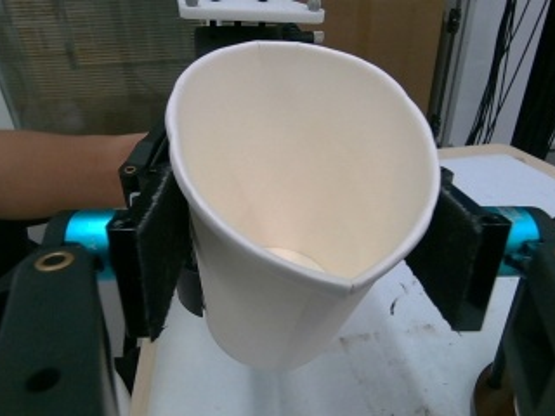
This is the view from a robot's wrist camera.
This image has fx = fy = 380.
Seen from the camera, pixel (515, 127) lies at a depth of 1.38 m.
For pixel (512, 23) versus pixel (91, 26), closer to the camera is pixel (512, 23).
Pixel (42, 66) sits 1.79 m from the camera.
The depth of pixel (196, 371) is 0.26 m.
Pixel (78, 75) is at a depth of 1.83 m.
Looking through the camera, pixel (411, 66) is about 1.96 m away.
